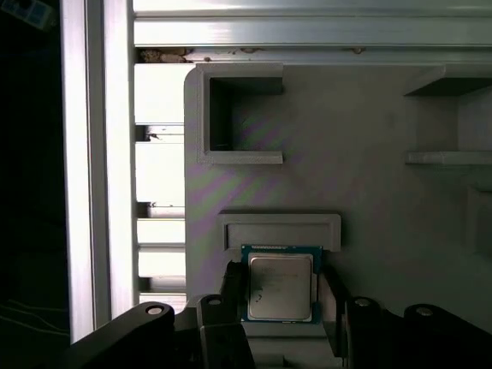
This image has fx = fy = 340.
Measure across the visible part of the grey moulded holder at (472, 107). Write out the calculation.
True size ≈ 3.8 cm
Edges: (467, 64), (467, 163)
Apparent size = 163 - 64 = 99 px
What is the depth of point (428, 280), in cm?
17.0
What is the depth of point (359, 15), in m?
0.171
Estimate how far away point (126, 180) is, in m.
0.176
